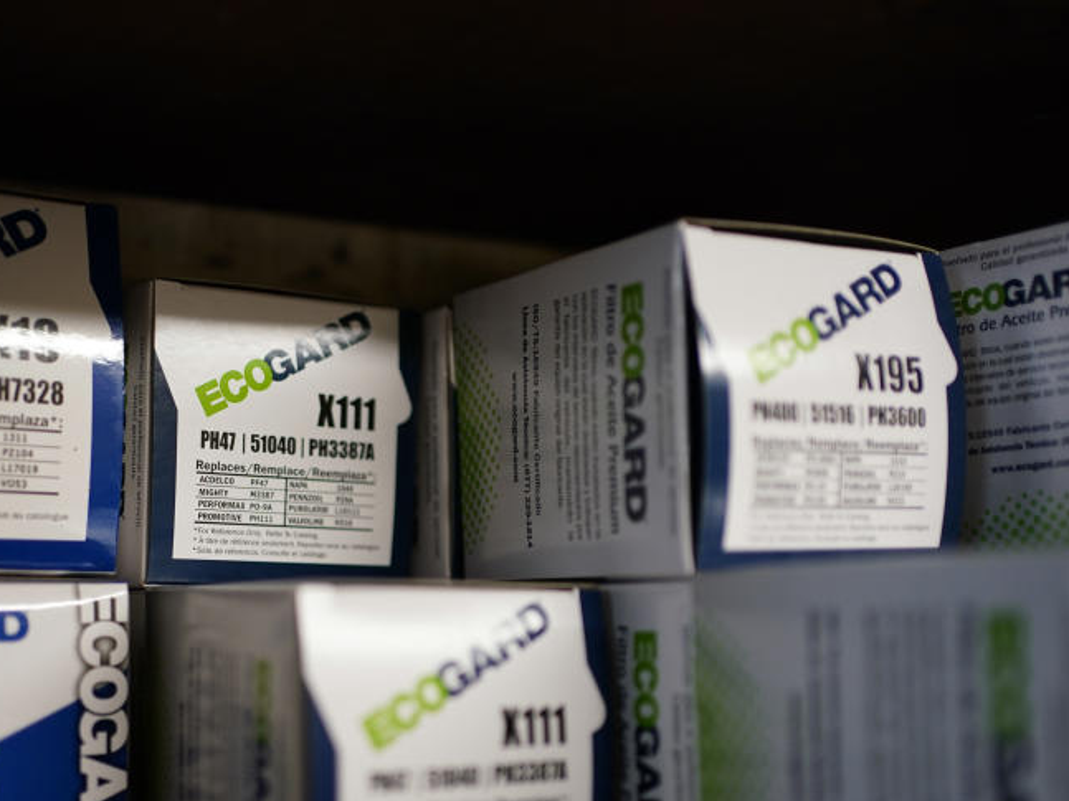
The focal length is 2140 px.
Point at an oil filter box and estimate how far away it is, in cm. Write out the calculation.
Pixel: (706, 407)
Edge pixels: (463, 436), (954, 377)
Size in the image = √((954 − 463)² + (436 − 377)²) = 495 px
Actual size ≈ 14.0 cm
Depth = focal length × actual size / size in the image = 2140 × 14.0 / 495 = 60.5 cm
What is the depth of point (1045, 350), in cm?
62.8
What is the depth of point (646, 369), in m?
0.600
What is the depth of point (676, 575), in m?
0.590
